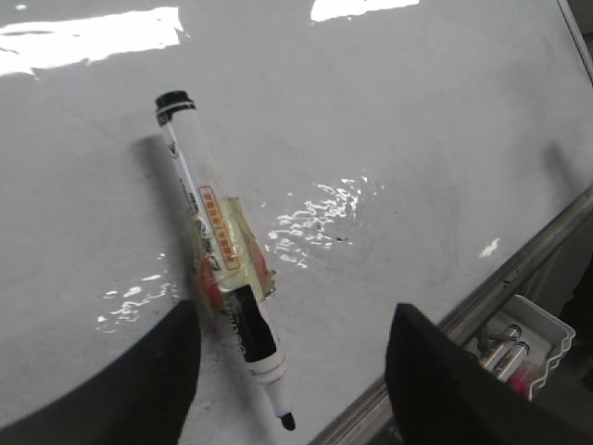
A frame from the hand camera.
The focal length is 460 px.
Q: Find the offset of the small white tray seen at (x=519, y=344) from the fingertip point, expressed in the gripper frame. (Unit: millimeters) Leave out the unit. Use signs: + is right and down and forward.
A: (+237, +235, +300)
